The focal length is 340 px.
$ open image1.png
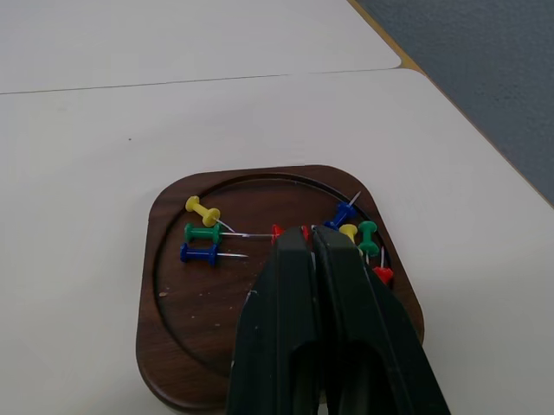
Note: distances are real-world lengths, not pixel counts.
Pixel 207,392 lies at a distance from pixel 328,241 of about 7.0 cm.
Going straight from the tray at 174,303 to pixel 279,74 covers 19.3 cm.
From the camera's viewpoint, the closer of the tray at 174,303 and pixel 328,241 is pixel 328,241.
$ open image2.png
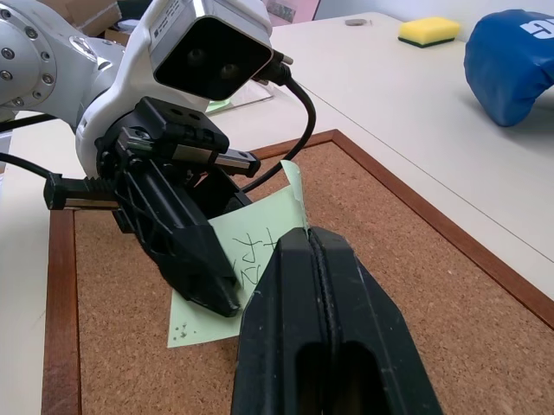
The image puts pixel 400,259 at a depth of 24.1 cm.
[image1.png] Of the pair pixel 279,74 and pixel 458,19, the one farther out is pixel 458,19.
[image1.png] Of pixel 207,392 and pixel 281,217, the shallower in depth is pixel 207,392.
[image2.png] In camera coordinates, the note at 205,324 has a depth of 11.6 cm.
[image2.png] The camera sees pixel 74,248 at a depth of 26.7 cm.
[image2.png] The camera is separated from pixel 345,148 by 34.9 cm.
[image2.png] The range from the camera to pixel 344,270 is 7.1 cm.
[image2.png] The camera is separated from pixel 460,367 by 18.3 cm.
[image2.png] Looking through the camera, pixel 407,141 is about 37.8 cm away.
